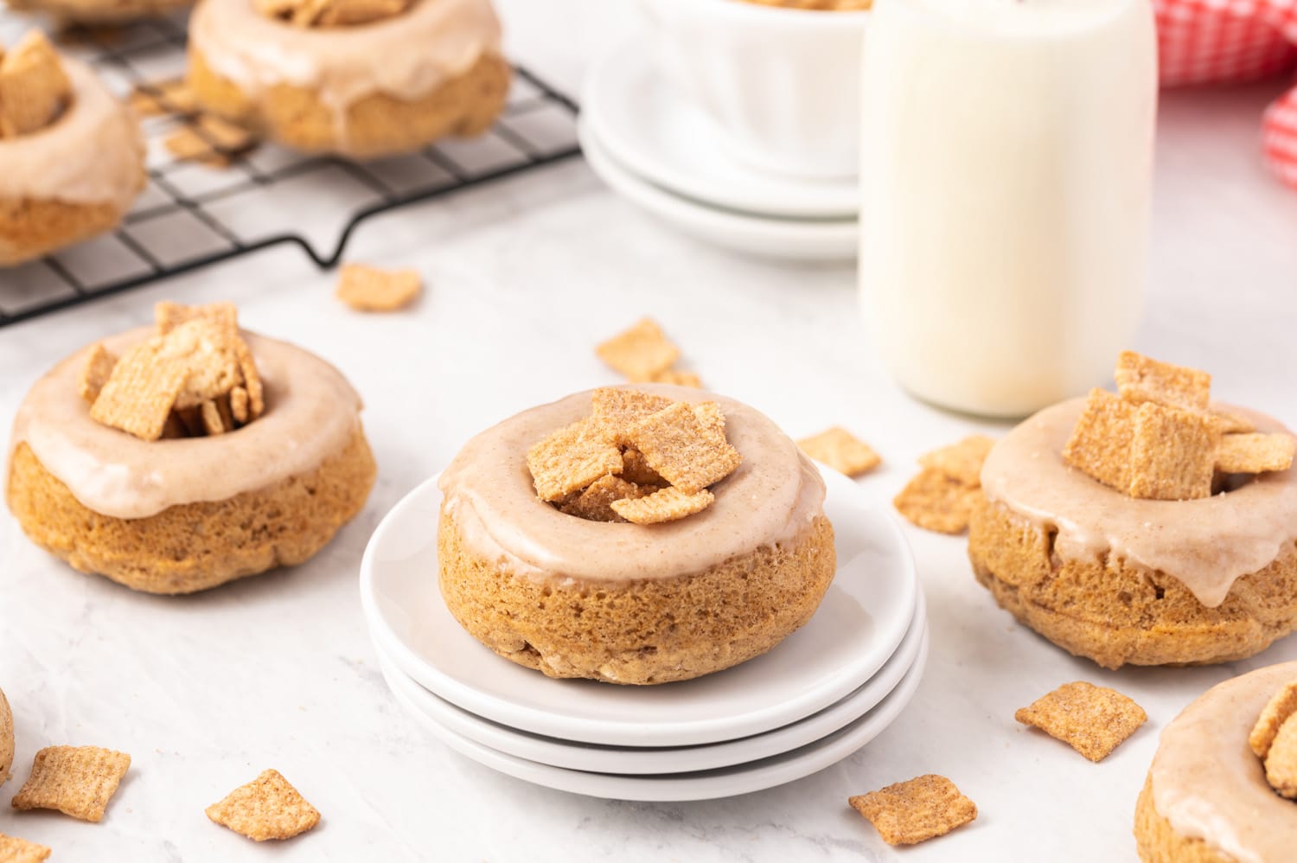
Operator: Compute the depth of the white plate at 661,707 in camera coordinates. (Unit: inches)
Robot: 17.4 inches
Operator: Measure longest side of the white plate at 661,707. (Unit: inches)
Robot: 4.0 inches
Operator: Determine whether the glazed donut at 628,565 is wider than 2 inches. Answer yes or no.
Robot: yes
